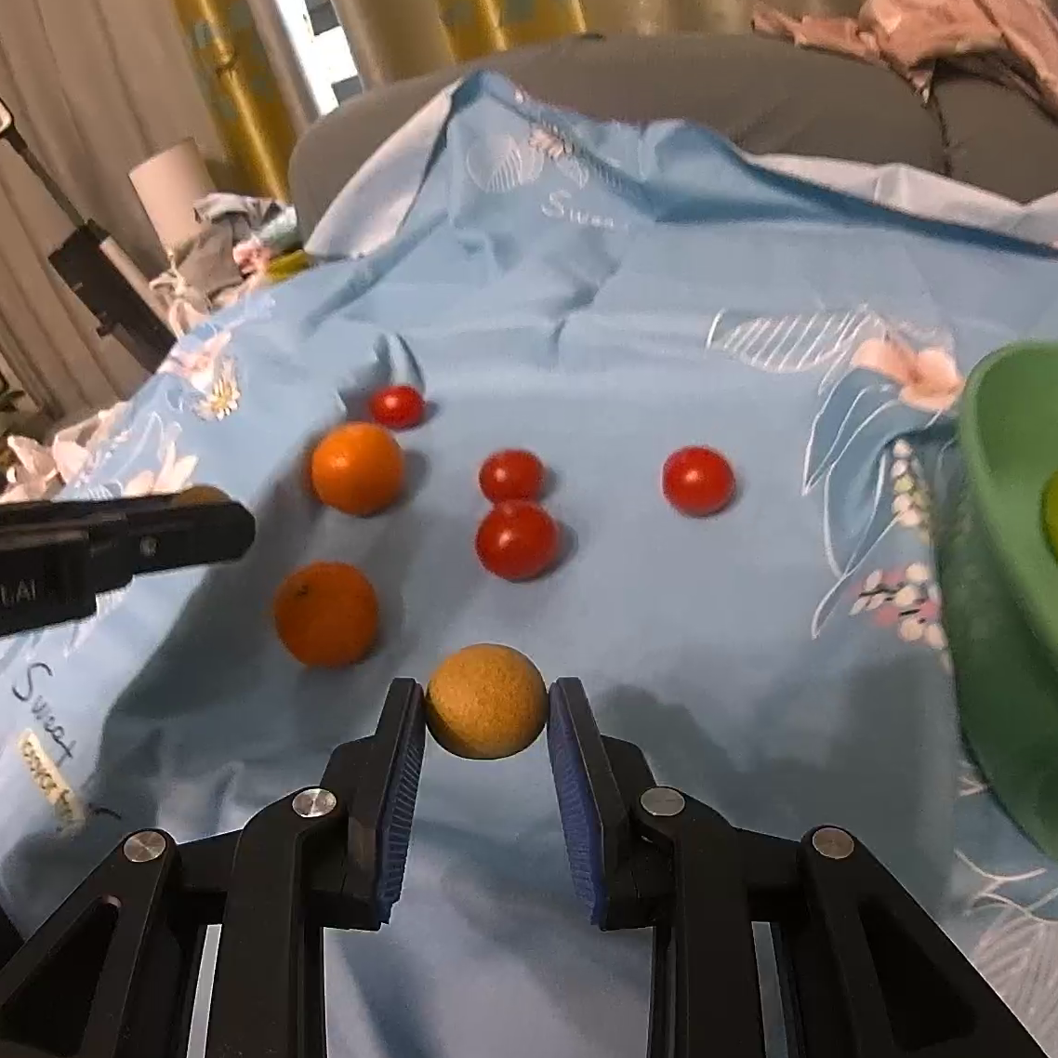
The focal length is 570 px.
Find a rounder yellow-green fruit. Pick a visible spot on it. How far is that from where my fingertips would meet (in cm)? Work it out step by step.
Where the fingertips would meet: pixel (491, 705), depth: about 12.9 cm
Rounder yellow-green fruit: pixel (486, 696), depth: about 11.2 cm
Forward = object depth - fingertip depth = 11.2 - 12.9 = -1.7 cm
Right of the fingertips: about -0.1 cm
Down from the fingertips: about -0.7 cm
Straight-line distance = sqrt(forward^2 + right^2 + down^2) = sqrt((-1.7)^2 + (-0.1)^2 + (-0.7)^2) = 1.8 cm
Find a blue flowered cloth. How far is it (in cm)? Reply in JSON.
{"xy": [553, 327], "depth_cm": 30.2}
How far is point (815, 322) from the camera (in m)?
0.246
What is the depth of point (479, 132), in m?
0.477
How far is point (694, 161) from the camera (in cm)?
40.7
